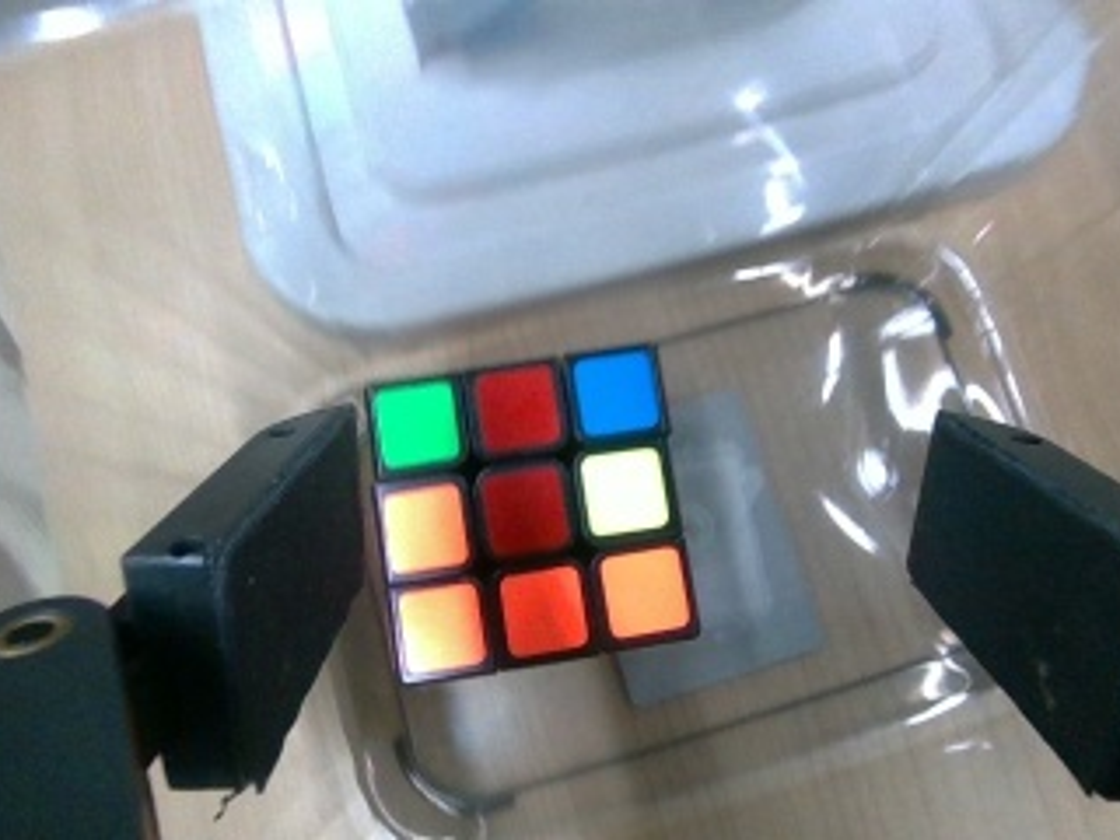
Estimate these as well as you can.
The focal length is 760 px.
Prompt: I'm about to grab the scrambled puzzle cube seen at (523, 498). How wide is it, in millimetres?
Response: About 56 millimetres

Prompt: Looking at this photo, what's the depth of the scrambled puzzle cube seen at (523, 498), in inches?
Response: About 5.7 inches

